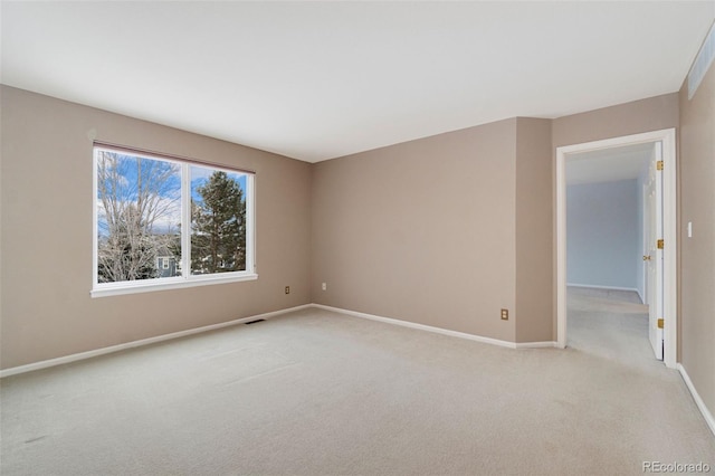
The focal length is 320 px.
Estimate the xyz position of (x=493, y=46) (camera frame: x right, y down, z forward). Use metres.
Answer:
(0.93, -1.31, 2.19)

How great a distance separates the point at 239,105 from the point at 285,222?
2.22 meters

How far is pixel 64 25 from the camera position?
6.50ft

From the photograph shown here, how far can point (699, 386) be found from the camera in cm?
224

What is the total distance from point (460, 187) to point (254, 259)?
9.94ft

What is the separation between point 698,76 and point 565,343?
262 centimetres

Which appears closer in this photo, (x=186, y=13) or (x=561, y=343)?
(x=186, y=13)

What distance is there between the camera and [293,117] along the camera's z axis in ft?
11.4

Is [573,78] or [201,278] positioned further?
[201,278]

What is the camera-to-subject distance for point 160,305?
368 cm

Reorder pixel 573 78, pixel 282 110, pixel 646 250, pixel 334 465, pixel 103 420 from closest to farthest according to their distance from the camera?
1. pixel 334 465
2. pixel 103 420
3. pixel 573 78
4. pixel 282 110
5. pixel 646 250

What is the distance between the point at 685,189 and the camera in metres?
2.69

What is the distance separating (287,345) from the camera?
3.51 metres

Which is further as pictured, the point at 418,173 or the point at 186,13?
the point at 418,173

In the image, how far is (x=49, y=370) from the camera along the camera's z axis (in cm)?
285

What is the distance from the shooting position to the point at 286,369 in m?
2.89

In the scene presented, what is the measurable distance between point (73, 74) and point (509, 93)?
145 inches

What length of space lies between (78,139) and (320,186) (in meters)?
3.12

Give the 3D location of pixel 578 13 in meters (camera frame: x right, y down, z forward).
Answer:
(1.30, -1.32, 1.87)

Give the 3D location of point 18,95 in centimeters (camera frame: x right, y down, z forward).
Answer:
(-299, -125, 281)

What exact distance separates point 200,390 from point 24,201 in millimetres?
2335

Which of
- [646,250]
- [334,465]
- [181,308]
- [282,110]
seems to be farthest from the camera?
[646,250]

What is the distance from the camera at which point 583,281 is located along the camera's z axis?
782 centimetres
